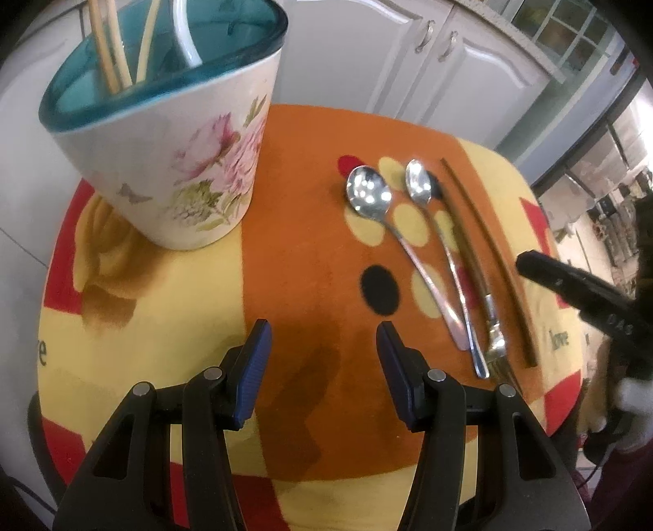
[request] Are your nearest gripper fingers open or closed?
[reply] They are open, with nothing held between them.
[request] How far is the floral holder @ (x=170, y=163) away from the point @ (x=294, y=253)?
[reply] 10.0 centimeters.
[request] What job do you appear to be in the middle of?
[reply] It looks like I'm sorting utensils, probably putting them into the floral container.
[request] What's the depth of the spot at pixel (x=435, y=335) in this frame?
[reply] 15.9 centimeters.
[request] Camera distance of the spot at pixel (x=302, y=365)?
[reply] 13.5 centimeters.
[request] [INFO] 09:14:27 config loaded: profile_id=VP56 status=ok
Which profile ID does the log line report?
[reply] VP56
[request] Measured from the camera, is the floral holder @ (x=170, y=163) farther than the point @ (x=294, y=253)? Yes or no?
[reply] No.
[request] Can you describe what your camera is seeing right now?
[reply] A small table with a colourful orange, yellow and red top holds a floral container with utensils in it, along with two metal spoons, a fork and a chopstick, with black gripper fingers in the foreground and white cabinets behind.
